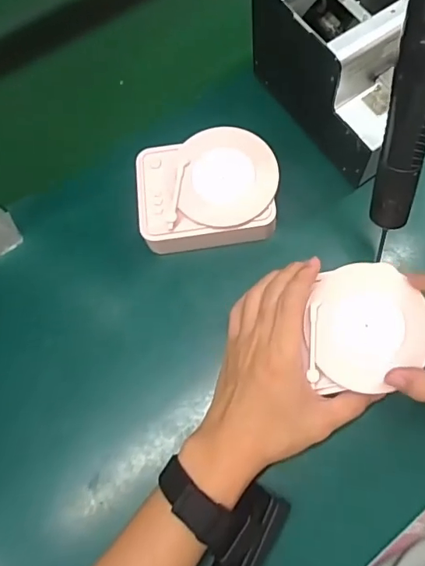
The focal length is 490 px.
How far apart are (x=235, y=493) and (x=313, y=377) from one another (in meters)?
0.098

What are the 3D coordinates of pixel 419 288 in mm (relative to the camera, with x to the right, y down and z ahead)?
(175, 1, 399)

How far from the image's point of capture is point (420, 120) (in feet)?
1.084

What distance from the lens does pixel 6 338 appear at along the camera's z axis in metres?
0.693

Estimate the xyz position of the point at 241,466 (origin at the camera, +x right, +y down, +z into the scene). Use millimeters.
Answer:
(26, 126, 388)

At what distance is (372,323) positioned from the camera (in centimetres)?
40.7

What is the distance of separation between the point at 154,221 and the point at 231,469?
0.693 ft

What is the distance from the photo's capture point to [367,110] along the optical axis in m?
0.417

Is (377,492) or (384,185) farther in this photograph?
(377,492)

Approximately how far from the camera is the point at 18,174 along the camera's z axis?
0.530 m

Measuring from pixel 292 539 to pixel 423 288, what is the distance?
23.0 cm

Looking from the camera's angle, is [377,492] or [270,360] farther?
[377,492]

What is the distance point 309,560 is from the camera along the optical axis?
1.433 feet

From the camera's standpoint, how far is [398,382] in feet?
1.203

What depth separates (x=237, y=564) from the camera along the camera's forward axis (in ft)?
1.292

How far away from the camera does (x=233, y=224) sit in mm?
444

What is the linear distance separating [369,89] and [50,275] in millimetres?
429

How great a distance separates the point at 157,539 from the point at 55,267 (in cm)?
33.3

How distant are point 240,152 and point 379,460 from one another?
0.296 m

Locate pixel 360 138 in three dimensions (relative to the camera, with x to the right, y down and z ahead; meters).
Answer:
(0.135, -0.132, 0.409)
